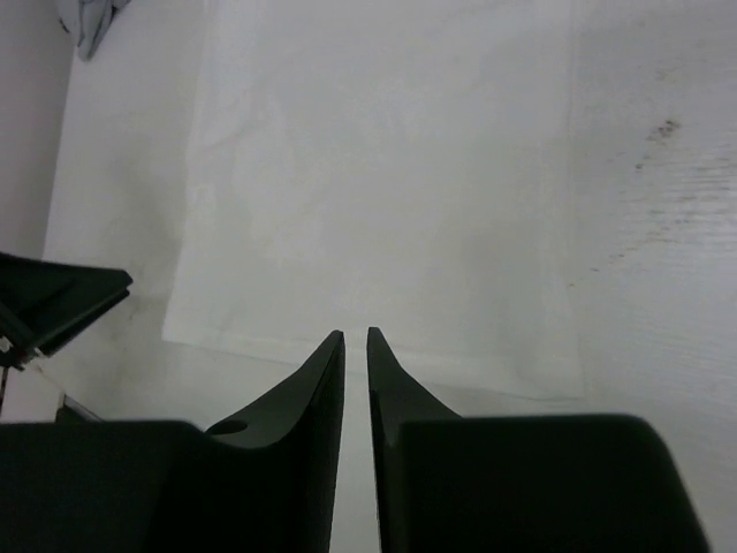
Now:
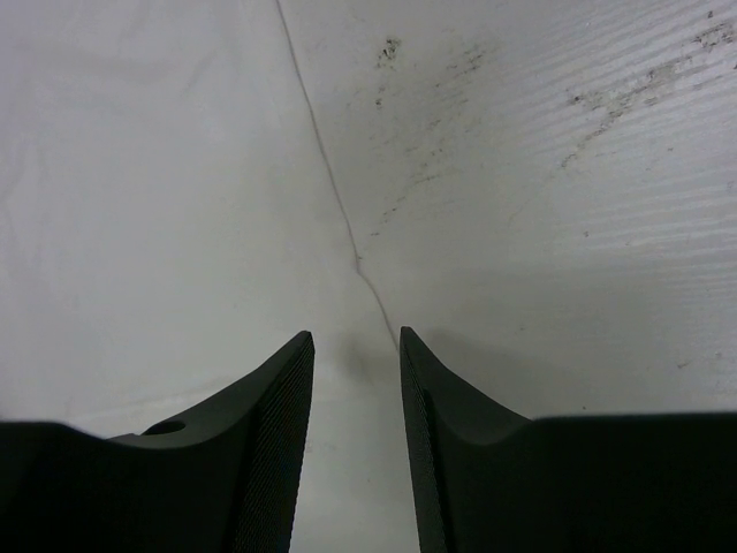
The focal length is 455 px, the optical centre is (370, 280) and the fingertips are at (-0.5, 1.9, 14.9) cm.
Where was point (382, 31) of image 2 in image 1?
[665, 113]
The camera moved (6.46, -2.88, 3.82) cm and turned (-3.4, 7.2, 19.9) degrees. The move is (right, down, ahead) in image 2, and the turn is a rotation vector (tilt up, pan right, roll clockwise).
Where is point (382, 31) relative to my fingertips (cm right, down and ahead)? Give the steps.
Match in image 1: (665, 113)
Lens distortion: small
Without the rotation = (665, 113) rotated by (3.4, -7.2, -19.9) degrees = (523, 15)
Disparity in x = 523 - 382 = 141 px
Pixels from centre = 523 - 370 = 153 px
Depth = (focal length * move right - pixels from centre * move ahead) / disparity = (455 * 6.46 - 153 * 3.82) / 141 = (2939.3 - 584.46) / 141 = 2354.84 / 141 = 16.7 cm
Right of the camera = (x - centre x) * depth / focal length = (382 - 370) * 16.7 / 455 = 0.4 cm
Down from the camera = (y - centre y) * depth / focal length = (31 - 280) * 16.7 / 455 = -9.1 cm
From the fingertips = (right, down, depth) - fingertips = (0.4, -9.1, 16.7) - (-0.5, 1.9, 14.9) = (0.9, -11.0, 1.8) cm
Is that point where the fingertips would close? no
